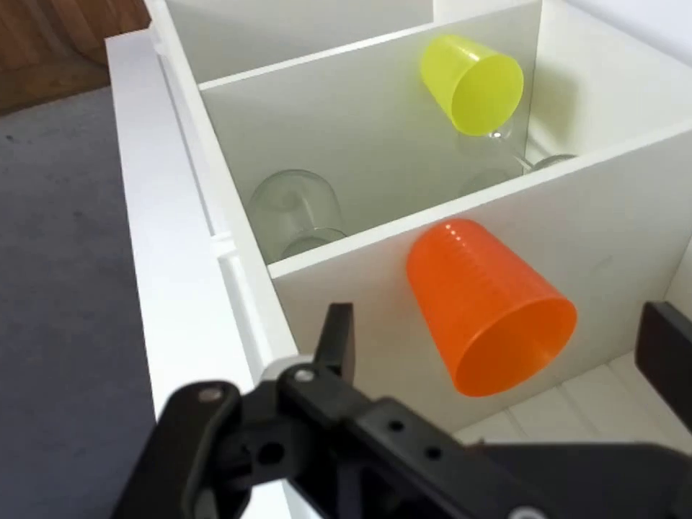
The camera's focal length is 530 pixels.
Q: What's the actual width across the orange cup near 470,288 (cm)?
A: 6.8cm.
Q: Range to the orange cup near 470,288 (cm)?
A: 28.1cm.
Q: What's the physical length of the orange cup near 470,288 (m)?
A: 0.105m.
